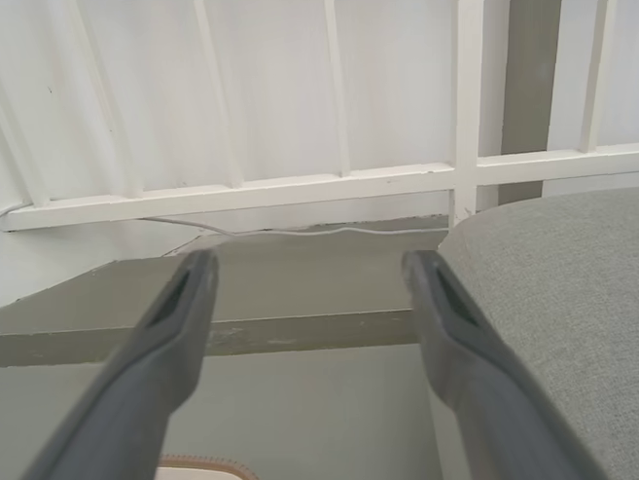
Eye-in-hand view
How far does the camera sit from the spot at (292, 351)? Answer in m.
The camera is 0.82 metres from the spot at (292, 351).
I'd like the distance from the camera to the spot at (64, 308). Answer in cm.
Around 90 centimetres.
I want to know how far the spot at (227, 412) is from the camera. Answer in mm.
Depth: 724 millimetres.
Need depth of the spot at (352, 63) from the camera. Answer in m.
It's 0.96 metres away.
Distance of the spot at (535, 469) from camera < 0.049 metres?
No
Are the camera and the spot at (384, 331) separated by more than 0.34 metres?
Yes
